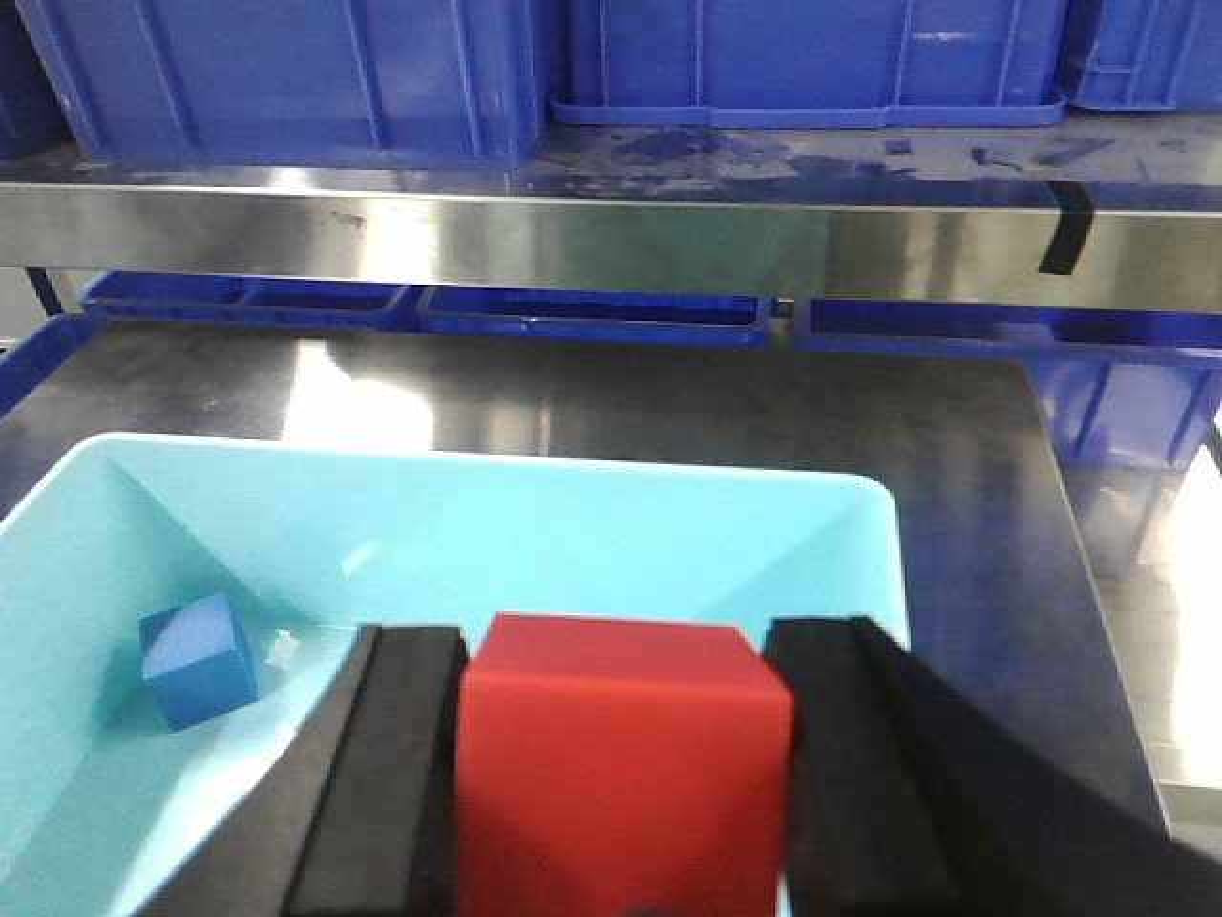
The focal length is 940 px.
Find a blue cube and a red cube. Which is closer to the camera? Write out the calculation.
Blue cube: pixel (197, 667), depth ~ 37.1 cm
Red cube: pixel (625, 744), depth ~ 9.3 cm
Comparison: 9.3 < 37.1
Closer: red cube
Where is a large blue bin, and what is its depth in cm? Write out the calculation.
Position in the image: (409, 85)
Endpoints: (54, 84), (545, 84)
Apparent span = 545 - 54 = 491 px
Actual span ~ 31.9 cm
Depth = focal length * actual span / apparent span = 940 * 31.9 / 491 = 61.1 cm
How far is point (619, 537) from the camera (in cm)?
37.0
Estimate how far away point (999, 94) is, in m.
0.642
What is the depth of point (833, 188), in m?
0.540
